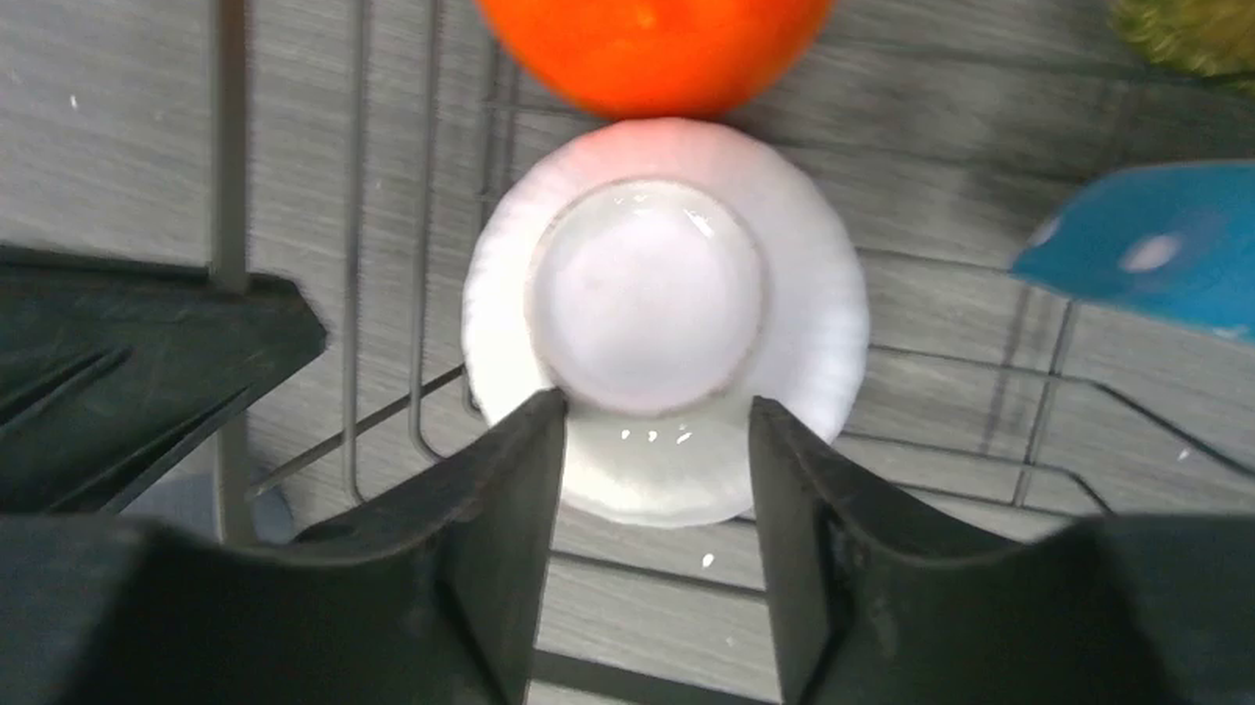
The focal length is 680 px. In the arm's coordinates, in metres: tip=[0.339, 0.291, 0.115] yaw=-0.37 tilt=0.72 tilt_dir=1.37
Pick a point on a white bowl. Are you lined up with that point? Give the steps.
White bowl: at (665, 283)
Spot straight below the gripper: (652, 408)
Offset right in the image ≈ 0.003 m
Offset up in the image ≈ 0.028 m
Image right, in the arm's axes = (cos(yaw), sin(yaw)) = (cos(-0.37), sin(-0.37)) = (0.932, -0.362)
Image up, in the arm's axes = (-sin(yaw), cos(yaw)) = (0.362, 0.932)
Move = offset right × image right + offset up × image up = 0.003 × (0.932, -0.362) + 0.028 × (0.362, 0.932) = (0.013, 0.025) m
New position = tip + move = (0.339, 0.291) + (0.013, 0.025) = (0.352, 0.316) m
Length of the move = √(0.013² + 0.025²) = 0.028 m
Lined up (within 0.02 m)? 0.028 ≥ 0.02, so no
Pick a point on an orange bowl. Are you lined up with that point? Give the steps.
Orange bowl: at (650, 33)
Spot straight below the gripper: (652, 408)
Offset right in the image ≈ -0.006 m
Offset up in the image ≈ 0.084 m
Image right, in the arm's axes = (cos(yaw), sin(yaw)) = (cos(-0.37), sin(-0.37)) = (0.932, -0.362)
Image up, in the arm's axes = (-sin(yaw), cos(yaw)) = (0.362, 0.932)
Move = offset right × image right + offset up × image up = -0.006 × (0.932, -0.362) + 0.084 × (0.362, 0.932) = (0.025, 0.080) m
New position = tip + move = (0.339, 0.291) + (0.025, 0.080) = (0.364, 0.371) m
Length of the move = √(0.025² + 0.080²) = 0.084 m
Lined up (within 0.02 m)? 0.084 ≥ 0.02, so no
